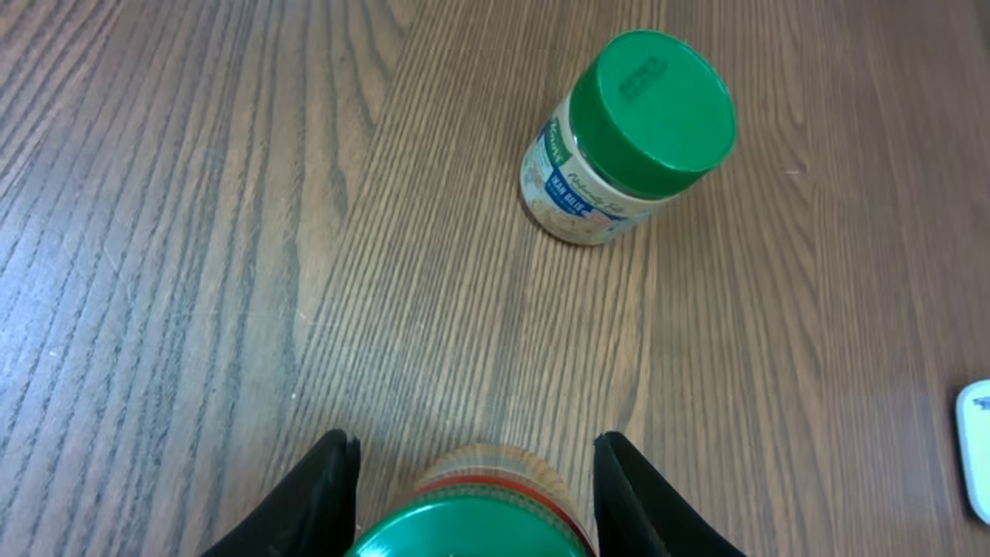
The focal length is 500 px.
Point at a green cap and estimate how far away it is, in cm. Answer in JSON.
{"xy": [652, 102], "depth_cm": 19.6}
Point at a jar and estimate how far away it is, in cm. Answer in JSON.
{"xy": [638, 133], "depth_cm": 18.9}
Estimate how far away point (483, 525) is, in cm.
8.0
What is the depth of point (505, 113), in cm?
27.8
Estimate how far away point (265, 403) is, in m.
0.196
